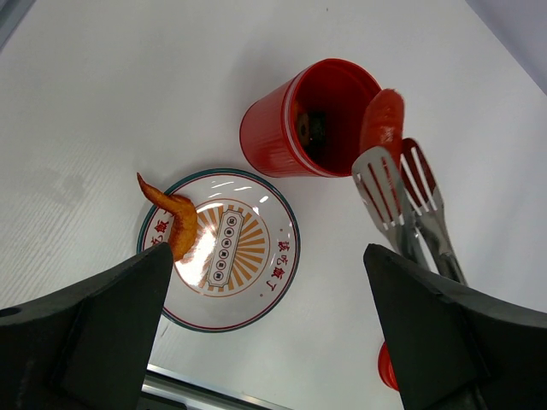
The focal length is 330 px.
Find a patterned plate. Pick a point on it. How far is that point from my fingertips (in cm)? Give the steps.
Where the fingertips would meet: pixel (270, 251), depth ≈ 14.9 cm
Patterned plate: pixel (257, 291), depth ≈ 43.6 cm
Ahead = object depth − fingertip depth = 43.6 − 14.9 = 28.7 cm
Right of the fingertips ≈ -2.1 cm
Down from the fingertips ≈ 9.0 cm
Total distance = √(ahead² + right² + down²) = √(28.7² + (-2.1)² + 9.0²) = 30.2 cm
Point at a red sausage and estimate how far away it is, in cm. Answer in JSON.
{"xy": [382, 120], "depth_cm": 22.2}
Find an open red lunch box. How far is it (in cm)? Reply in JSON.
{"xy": [273, 137], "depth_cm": 32.7}
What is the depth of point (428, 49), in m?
0.527
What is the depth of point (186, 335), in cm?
41.5
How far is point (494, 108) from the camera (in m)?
0.592
